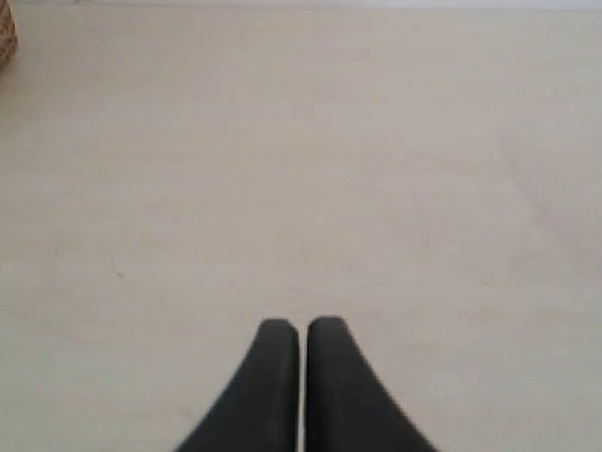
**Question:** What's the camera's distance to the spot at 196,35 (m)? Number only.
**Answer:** 0.634

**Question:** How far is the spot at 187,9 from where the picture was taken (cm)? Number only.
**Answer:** 67.8

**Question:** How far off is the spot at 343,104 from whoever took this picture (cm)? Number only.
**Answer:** 54.2

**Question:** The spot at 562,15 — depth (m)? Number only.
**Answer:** 0.677

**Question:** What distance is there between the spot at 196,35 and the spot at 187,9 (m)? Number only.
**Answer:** 0.058

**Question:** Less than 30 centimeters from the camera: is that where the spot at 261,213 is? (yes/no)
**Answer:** No.

